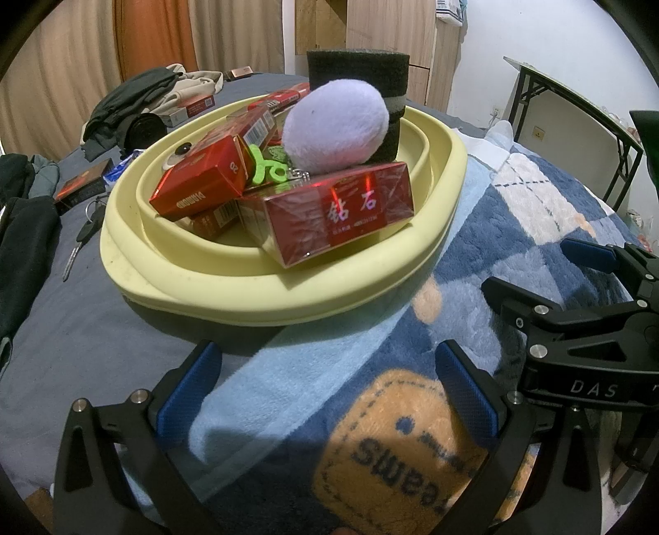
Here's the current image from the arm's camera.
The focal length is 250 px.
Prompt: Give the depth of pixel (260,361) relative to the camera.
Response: 100 millimetres

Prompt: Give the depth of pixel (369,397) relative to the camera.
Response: 92 millimetres

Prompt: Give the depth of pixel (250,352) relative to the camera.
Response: 108 millimetres

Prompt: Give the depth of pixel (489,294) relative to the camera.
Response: 114 millimetres

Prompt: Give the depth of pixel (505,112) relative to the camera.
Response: 1180 millimetres

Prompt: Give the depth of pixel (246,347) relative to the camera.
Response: 109 millimetres

